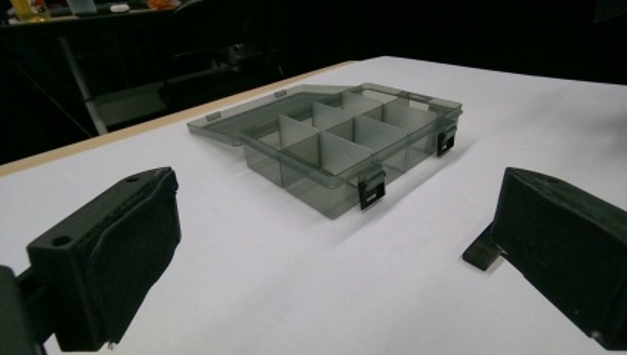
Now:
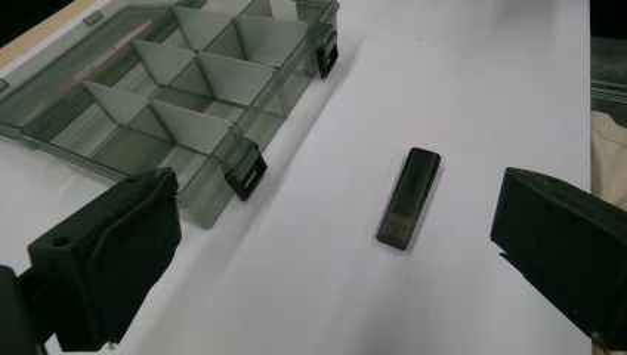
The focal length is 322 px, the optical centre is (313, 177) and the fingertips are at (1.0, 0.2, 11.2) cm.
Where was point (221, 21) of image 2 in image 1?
[374, 103]
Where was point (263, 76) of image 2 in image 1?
[399, 135]
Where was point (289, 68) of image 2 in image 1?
[418, 136]
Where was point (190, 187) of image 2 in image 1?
[338, 177]
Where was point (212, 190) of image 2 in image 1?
[342, 196]
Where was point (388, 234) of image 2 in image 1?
[473, 254]
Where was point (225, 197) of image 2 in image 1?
[349, 204]
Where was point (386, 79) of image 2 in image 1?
[490, 168]
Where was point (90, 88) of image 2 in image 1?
[281, 120]
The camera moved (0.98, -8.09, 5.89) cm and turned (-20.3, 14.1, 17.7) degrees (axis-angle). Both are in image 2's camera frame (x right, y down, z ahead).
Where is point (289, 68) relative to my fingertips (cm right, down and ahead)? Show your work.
Match in image 1: (418, 136)
Lens distortion: small
With the camera's turn undone = (418, 136) rotated by (20.3, -14.1, -17.7) degrees = (306, -6)
Parallax in y = -6 - 68 = -74 px
Pixels from centre = -6 - 177 = -183 px
Depth = (focal length * move down - pixels from centre * move ahead) / parallax = (322 * (-8.09) - (-183) * 5.89) / (-74) = (-2604.98 - (-1077.87)) / (-74) = -1527.11 / (-74) = 20.6 cm
Right of the camera = (x - centre x) * depth / focal length = (289 - 313) * 20.6 / 322 = -1.5 cm
Down from the camera = (y - centre y) * depth / focal length = (68 - 177) * 20.6 / 322 = -7.0 cm
Offset = (right, down, depth) - fingertips = (-1.5, -7.0, 20.6) - (1.0, 0.2, 11.2) = (-2.5, -7.2, 9.4) cm
Between the fingers? no
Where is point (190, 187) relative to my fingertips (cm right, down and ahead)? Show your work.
Match in image 1: (338, 177)
Lens distortion: small
With the camera's turn undone = (338, 177) rotated by (20.3, -14.1, -17.7) degrees = (238, 63)
Parallax in y = 63 - 187 = -124 px
Pixels from centre = 63 - 177 = -114 px
Depth = (focal length * move down - pixels from centre * move ahead) / parallax = (322 * (-8.09) - (-114) * 5.89) / (-124) = (-2604.98 - (-671.46)) / (-124) = -1933.52 / (-124) = 15.6 cm
Right of the camera = (x - centre x) * depth / focal length = (190 - 313) * 15.6 / 322 = -6.0 cm
Down from the camera = (y - centre y) * depth / focal length = (187 - 177) * 15.6 / 322 = 0.5 cm
Offset = (right, down, depth) - fingertips = (-6.0, 0.5, 15.6) - (1.0, 0.2, 11.2) = (-7.0, 0.3, 4.4) cm
Between the fingers? no
